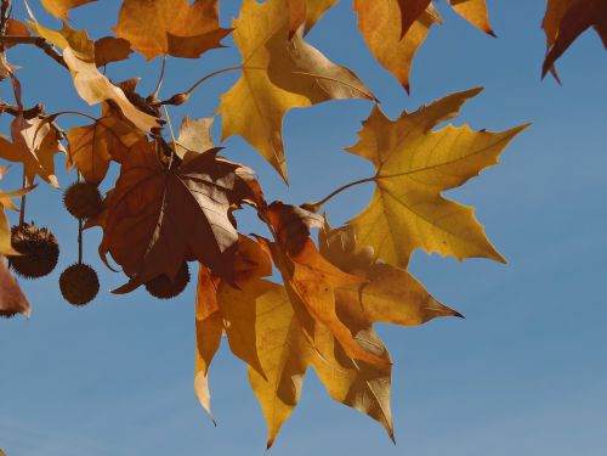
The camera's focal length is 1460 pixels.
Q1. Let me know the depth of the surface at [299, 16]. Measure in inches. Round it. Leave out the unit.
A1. 37

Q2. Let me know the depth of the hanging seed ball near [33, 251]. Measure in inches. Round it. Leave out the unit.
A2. 39

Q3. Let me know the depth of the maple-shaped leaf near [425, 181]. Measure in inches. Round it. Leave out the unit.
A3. 41

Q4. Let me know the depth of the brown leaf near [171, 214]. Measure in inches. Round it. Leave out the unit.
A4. 36

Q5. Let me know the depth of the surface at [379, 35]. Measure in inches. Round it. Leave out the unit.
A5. 38

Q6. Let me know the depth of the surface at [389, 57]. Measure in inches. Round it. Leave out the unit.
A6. 38

